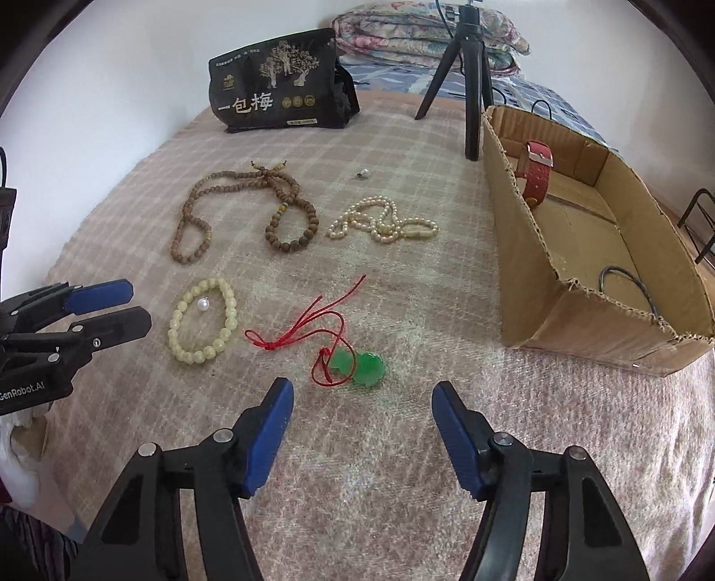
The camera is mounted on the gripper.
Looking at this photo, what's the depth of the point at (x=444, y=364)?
Roughly 135 mm from the viewpoint.
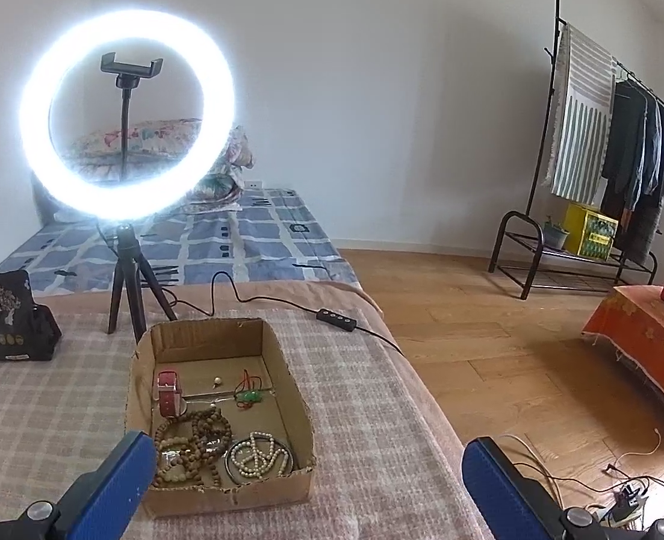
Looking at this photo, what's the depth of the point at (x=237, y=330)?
Roughly 489 mm from the viewpoint.
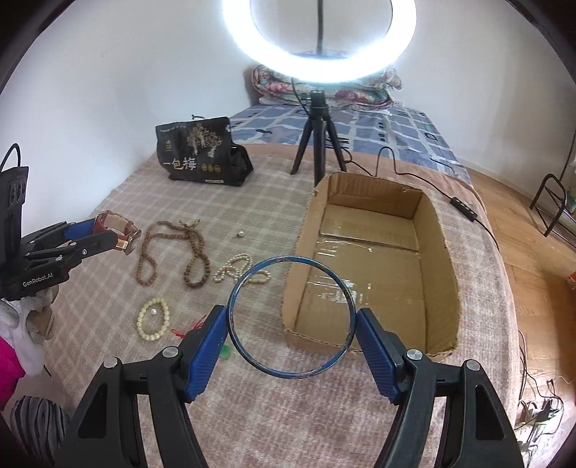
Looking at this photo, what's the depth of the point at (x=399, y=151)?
Roughly 570 mm from the viewpoint.
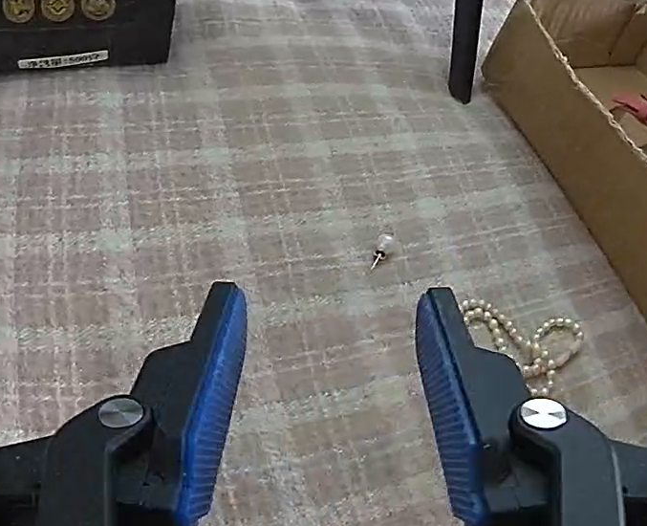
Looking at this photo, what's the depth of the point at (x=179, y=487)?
Roughly 74 mm from the viewpoint.
